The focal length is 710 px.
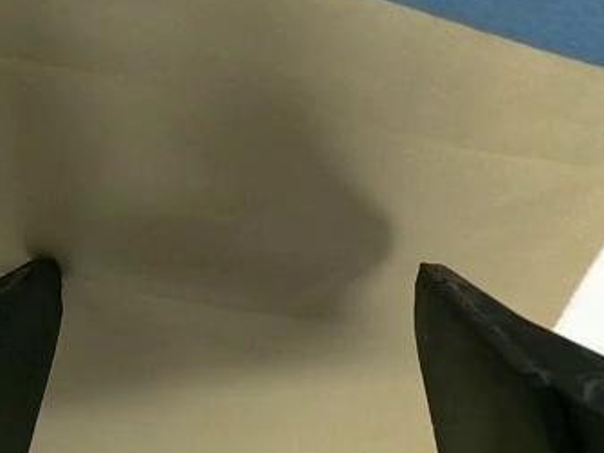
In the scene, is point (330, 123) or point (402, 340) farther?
point (402, 340)

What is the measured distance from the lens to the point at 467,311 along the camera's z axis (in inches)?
4.49

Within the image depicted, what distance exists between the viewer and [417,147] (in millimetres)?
150

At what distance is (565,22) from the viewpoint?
141 mm

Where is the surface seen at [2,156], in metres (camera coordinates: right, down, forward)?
(-0.055, -0.013, 0.125)

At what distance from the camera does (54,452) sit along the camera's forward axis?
0.586 feet

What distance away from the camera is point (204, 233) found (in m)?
0.15

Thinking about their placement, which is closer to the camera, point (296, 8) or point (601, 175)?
point (296, 8)

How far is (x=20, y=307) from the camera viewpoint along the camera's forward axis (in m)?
0.12

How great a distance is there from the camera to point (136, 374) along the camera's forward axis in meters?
0.17

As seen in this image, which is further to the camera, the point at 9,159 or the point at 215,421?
the point at 215,421

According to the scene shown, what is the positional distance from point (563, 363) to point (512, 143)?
0.240ft

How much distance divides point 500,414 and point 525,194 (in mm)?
79

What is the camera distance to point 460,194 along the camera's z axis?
0.16 m

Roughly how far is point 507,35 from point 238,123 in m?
0.06

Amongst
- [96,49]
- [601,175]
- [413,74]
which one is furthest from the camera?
[601,175]

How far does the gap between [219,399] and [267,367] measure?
0.051ft

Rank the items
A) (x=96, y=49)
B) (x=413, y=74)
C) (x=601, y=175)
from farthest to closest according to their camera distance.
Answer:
(x=601, y=175) → (x=413, y=74) → (x=96, y=49)

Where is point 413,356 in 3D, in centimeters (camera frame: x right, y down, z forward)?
(2.9, 3.4, 19.2)

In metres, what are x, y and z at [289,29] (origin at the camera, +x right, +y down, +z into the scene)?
(-0.002, -0.035, 0.125)

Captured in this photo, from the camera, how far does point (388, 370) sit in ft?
0.63

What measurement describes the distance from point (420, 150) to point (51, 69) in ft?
0.25
